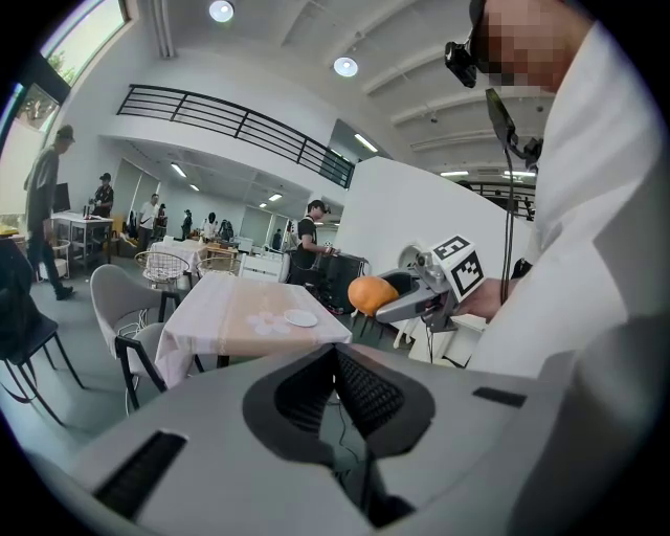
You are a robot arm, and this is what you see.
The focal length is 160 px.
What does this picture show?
It shows a fisheye view of a large room where a person in white holds an orange object in a gripper beside a cloth-covered table, with other people in the background.
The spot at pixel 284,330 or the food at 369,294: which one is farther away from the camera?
The spot at pixel 284,330.
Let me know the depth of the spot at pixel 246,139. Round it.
8 feet.
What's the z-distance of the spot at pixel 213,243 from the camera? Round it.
11 feet.
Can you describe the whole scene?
The view is through a wide fisheye lens in a large, bright indoor space with white walls and a balcony with dark railings. A person in white at the right is using a hand-held gripper that holds a round orange object, near a table with a patterned cloth and a white plate. Chairs stand around the room, and several other people are in the background.
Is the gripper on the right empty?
No, it is holding a round orange object.
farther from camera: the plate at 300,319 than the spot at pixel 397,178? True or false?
False.
